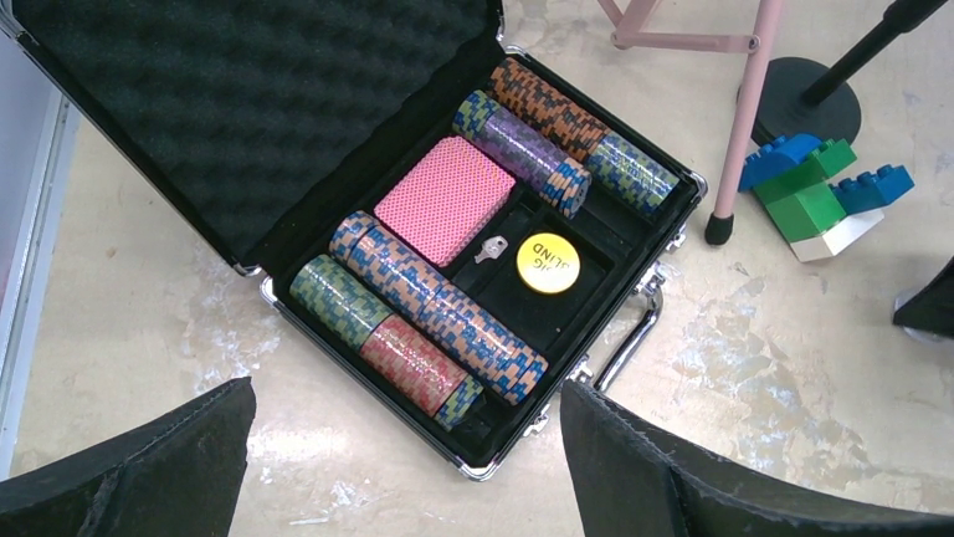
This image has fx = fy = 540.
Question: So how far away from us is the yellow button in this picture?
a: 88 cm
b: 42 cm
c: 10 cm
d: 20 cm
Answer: b

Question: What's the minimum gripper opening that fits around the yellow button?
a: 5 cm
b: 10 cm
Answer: a

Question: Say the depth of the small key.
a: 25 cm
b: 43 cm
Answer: b

